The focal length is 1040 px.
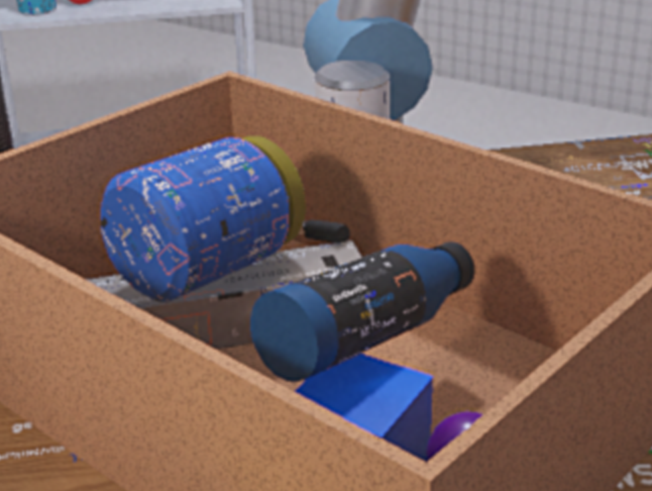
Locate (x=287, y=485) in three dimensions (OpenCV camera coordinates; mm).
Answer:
(-16, 103, 446)

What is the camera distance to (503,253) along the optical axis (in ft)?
2.133

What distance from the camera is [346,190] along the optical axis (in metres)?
0.726

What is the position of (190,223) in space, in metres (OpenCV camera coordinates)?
(-0.076, -0.013, 0.589)

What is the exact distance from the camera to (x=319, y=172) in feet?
2.418

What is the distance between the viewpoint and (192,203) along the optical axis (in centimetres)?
59.3

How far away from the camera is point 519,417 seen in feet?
1.388

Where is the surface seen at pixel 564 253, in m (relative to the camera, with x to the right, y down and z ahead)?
(0.142, 0.005, 0.618)

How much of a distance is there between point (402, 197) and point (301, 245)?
0.115 metres

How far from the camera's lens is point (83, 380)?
53.9 cm

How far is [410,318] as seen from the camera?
55.6cm

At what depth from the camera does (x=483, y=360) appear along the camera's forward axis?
0.643 meters

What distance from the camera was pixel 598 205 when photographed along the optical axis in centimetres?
58.8
